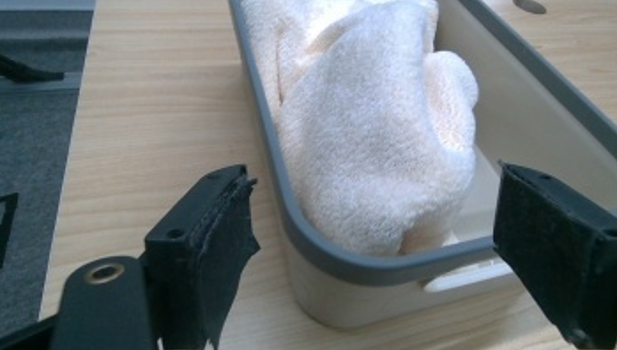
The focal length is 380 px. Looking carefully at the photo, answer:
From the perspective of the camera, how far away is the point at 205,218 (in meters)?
0.075

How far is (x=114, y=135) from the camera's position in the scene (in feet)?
0.919

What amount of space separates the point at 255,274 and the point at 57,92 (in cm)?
120.4

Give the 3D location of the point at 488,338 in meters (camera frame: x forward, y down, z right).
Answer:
(0.211, 0.092, 0.102)

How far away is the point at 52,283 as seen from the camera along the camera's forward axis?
0.210 metres

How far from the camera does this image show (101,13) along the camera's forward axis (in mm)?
382

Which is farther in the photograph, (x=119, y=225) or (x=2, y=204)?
(x=2, y=204)

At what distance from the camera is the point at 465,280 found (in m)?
0.176

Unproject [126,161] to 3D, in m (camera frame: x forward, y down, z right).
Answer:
(0.267, -0.009, -0.123)

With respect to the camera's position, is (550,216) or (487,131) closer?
(550,216)

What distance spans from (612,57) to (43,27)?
1.590 metres

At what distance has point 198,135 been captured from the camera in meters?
0.289

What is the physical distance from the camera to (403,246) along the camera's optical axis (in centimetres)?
15.7

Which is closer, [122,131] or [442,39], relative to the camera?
[122,131]

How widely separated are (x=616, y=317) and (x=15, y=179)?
3.834 feet

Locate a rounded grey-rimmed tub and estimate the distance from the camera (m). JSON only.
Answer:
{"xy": [455, 262], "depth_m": 0.145}

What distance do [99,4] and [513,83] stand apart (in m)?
0.393

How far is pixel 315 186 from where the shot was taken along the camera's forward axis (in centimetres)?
17.8
